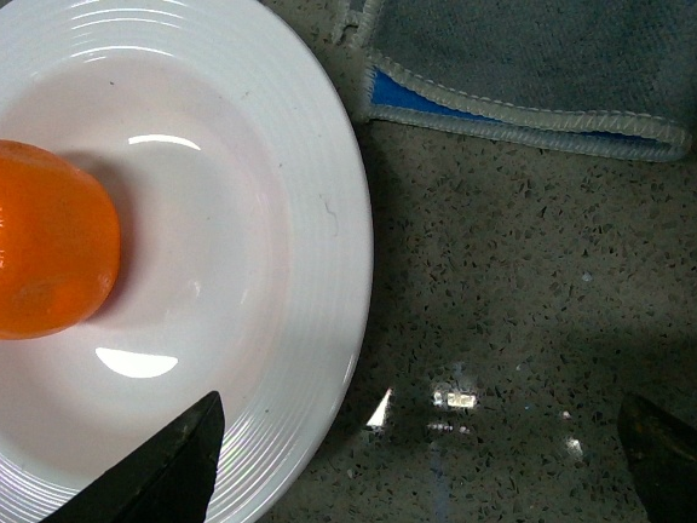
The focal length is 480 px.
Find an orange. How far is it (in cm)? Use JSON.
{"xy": [44, 241], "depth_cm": 16.0}
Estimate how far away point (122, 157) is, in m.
0.203
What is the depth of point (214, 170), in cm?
19.0
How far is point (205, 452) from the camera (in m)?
0.091
